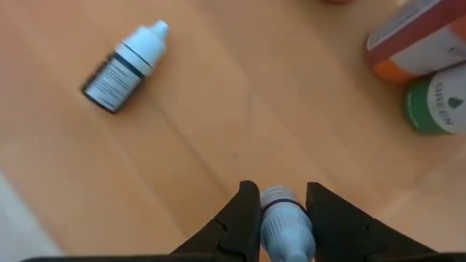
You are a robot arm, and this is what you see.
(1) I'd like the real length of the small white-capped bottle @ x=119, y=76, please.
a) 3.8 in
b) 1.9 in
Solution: b) 1.9 in
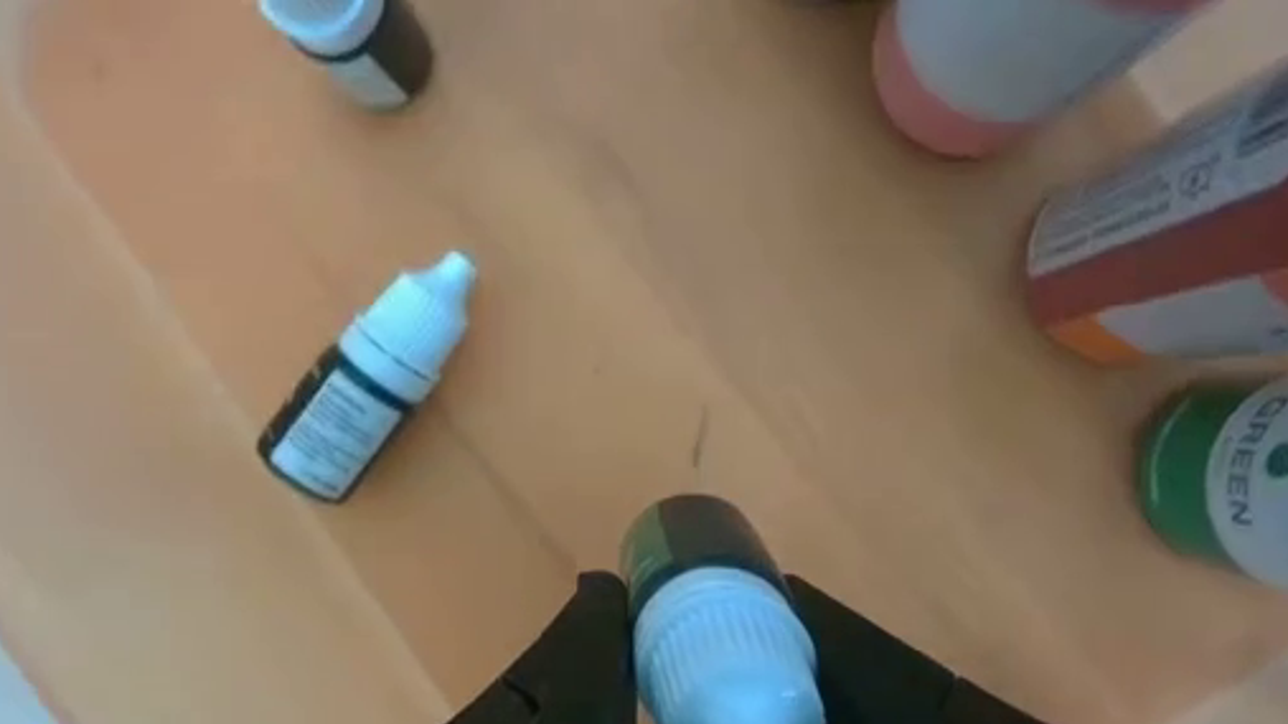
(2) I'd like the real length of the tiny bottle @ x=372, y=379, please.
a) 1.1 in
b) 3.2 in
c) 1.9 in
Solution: c) 1.9 in
